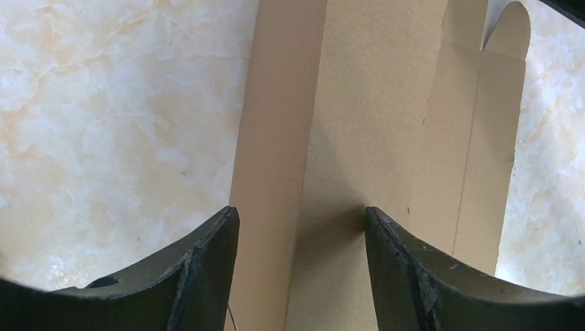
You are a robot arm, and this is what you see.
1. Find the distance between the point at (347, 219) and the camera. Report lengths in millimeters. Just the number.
141
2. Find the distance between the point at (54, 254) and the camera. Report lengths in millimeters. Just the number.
266
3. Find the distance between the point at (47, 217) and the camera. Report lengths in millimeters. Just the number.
264
